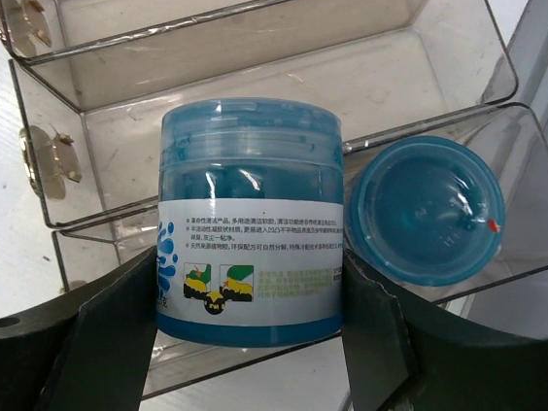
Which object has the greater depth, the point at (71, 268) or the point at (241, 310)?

the point at (71, 268)

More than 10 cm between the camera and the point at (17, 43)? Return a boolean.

true

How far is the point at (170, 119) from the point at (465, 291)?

Just about 14.4 cm.

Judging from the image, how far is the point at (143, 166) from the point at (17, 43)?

8.5 cm or so.

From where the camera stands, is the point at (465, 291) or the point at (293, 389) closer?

the point at (465, 291)

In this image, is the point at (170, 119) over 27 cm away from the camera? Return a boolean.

false

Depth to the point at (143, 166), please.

Estimated at 22.9 cm.

